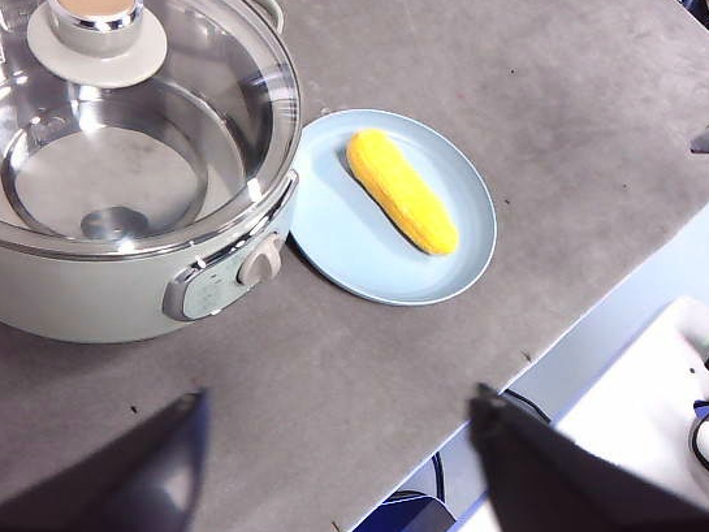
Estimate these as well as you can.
Suppose the picture is spun 180°: on which side of the corn at (387, 174) does the lid at (42, 160) land, left or right? right
Which side of the frame, right or left, is free of the lid at (42, 160)? right
